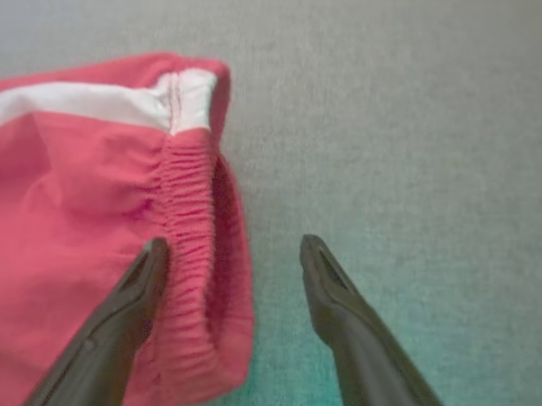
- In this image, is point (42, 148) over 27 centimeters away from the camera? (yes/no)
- No.
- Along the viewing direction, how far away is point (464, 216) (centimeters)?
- 14.4 centimeters.
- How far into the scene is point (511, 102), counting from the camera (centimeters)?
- 17.8 centimeters.
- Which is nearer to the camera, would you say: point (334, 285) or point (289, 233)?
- Point (334, 285).
